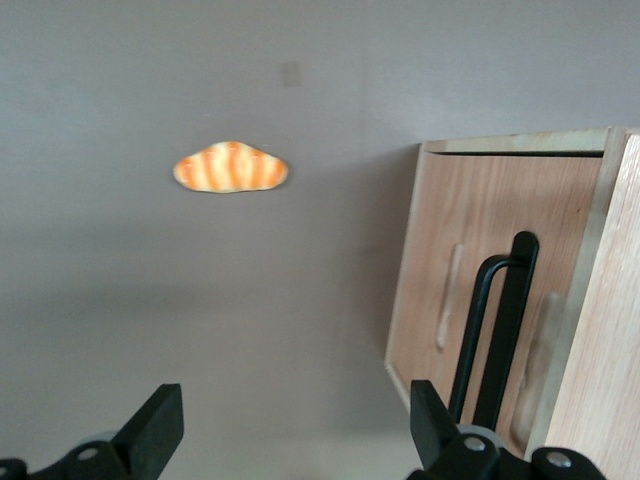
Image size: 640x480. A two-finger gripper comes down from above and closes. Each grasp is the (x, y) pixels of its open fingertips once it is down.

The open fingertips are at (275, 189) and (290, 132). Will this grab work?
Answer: No

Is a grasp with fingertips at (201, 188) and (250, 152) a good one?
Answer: No

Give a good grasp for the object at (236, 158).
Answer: [[231, 133], [234, 199]]

